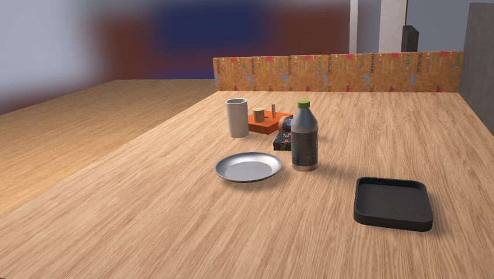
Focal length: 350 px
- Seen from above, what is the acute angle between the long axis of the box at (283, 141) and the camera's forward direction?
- 18°
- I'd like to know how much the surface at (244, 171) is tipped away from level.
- 0°
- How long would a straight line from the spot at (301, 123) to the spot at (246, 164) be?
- 192 millimeters
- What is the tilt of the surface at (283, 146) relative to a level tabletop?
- 89°
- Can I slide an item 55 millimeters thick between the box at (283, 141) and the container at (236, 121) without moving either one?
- yep
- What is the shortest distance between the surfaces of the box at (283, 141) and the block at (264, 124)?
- 59 millimeters
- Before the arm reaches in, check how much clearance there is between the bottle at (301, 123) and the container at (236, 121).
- 260 millimeters
